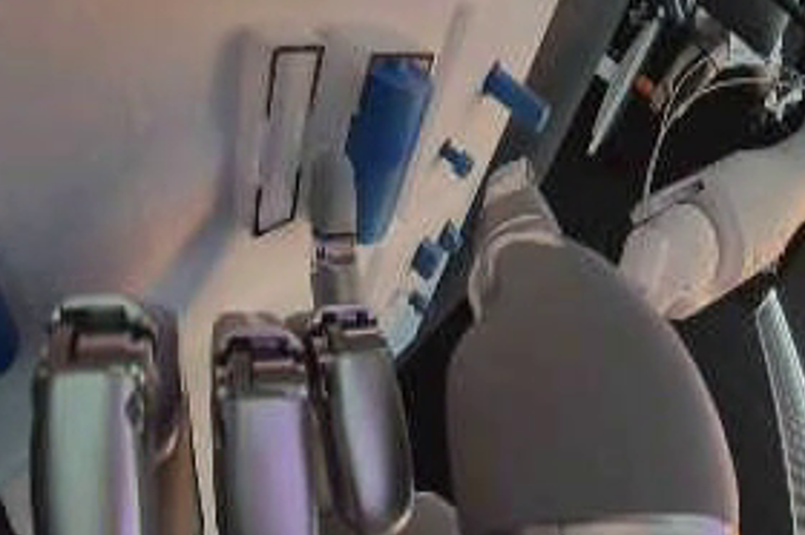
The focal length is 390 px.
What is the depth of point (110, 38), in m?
0.07
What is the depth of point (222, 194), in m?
0.12
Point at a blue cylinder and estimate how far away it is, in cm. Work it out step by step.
Location: (383, 133)
Endpoints: (349, 140), (410, 158)
Size in pixels = sqrt((410 - 349)^2 + (158 - 140)^2) = 64 px
True size ≈ 2.3 cm
Distance = focal length * true size / size in pixels = 390 * 2.3 / 64 = 14.0 cm
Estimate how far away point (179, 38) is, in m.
0.08
